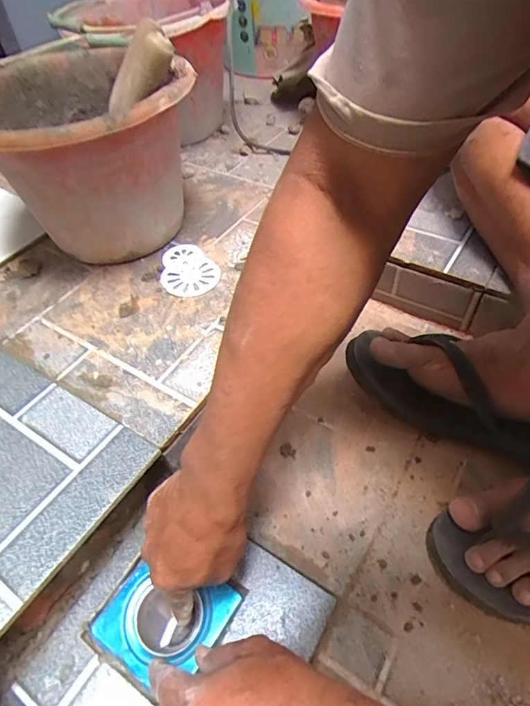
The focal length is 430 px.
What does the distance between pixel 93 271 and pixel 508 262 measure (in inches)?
20.91

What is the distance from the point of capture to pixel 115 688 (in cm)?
35.6

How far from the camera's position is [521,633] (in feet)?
1.188

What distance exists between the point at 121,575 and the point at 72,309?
1.043 ft

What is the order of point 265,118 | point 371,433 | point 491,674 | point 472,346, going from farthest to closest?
point 265,118 > point 371,433 > point 472,346 > point 491,674

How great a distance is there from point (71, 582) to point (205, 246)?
433mm

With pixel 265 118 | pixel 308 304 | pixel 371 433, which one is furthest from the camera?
pixel 265 118

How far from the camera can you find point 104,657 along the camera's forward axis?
37.1cm

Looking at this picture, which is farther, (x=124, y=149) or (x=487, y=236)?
(x=487, y=236)

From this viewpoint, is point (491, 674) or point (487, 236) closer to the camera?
point (491, 674)

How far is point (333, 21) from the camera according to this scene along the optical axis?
742 millimetres

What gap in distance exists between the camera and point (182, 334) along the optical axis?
0.497 meters

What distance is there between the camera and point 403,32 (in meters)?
0.206

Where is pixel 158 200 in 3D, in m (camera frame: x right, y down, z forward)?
(-0.139, -0.200, 0.563)

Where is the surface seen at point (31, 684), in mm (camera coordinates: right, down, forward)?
(-197, 280, 359)

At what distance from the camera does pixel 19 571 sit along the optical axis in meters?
0.339

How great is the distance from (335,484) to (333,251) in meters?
0.271

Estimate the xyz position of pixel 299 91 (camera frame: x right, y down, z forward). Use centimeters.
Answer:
(7.0, -53.8, 88.9)

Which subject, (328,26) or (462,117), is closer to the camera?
(462,117)

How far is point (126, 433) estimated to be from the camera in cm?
41.8

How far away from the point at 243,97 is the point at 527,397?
0.859 meters

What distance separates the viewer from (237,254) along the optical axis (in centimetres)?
59.3

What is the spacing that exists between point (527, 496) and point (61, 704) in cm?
44.2
